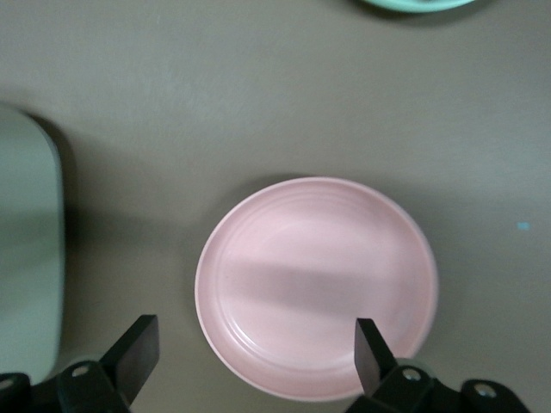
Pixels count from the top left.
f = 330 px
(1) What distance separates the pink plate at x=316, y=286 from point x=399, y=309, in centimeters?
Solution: 7.8 centimeters
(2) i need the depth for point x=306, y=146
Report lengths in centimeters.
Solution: 27.6 centimeters
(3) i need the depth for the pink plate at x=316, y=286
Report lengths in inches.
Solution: 11.7 inches
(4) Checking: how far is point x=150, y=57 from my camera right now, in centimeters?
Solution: 26.3 centimeters
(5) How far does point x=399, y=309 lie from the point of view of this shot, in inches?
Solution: 11.8 inches
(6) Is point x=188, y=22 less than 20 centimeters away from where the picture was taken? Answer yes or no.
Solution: no
